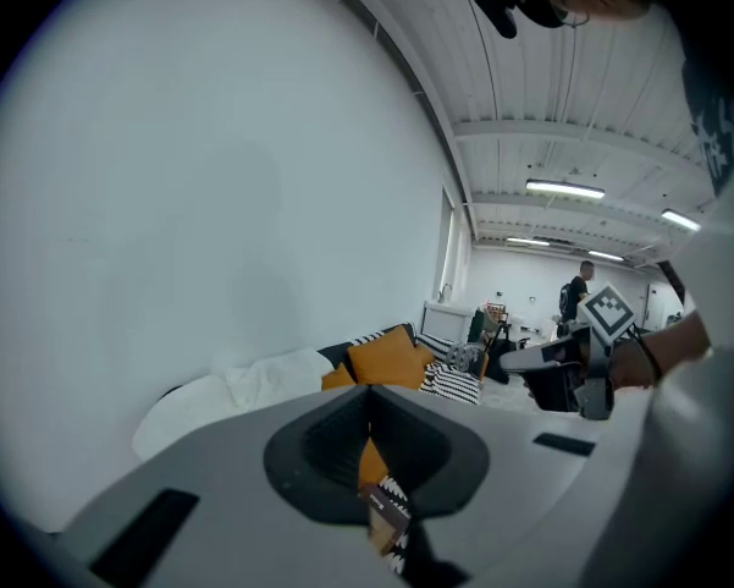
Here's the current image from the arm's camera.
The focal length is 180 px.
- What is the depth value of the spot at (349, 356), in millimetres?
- 756 mm
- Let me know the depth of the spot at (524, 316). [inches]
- 165.6 in
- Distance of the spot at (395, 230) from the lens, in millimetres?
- 1144 mm
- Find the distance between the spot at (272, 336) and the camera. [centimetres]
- 55.7 cm
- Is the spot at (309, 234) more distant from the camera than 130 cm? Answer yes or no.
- no
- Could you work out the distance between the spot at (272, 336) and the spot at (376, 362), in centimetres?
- 46.4 cm
